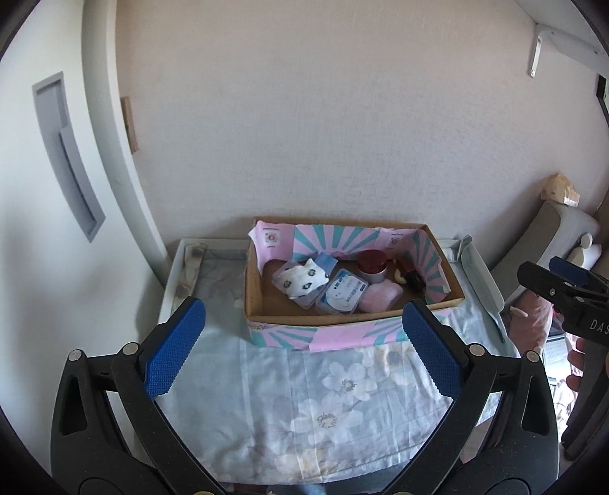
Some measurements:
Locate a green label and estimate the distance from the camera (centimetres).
green label not found
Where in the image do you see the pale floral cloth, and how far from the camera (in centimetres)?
(327, 399), 28.1 cm
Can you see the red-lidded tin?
yes
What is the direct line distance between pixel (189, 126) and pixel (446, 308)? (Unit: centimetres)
45.6 cm
